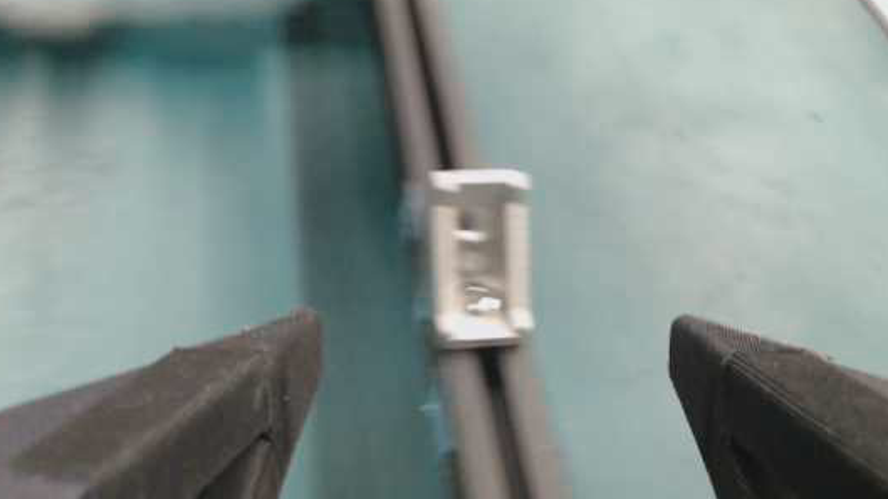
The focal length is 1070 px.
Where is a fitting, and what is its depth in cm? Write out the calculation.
Position in the image: (479, 254)
Edge pixels: (478, 168), (483, 345)
Span in pixels = √((483 - 478)² + (345 - 168)²) = 177 px
Physical span ≈ 3.8 cm
Distance from the camera = focal length · physical span / span in pixels = 1070 · 3.8 / 177 = 23.0 cm
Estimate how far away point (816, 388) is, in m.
0.119
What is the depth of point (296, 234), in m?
0.304
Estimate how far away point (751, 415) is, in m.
0.128
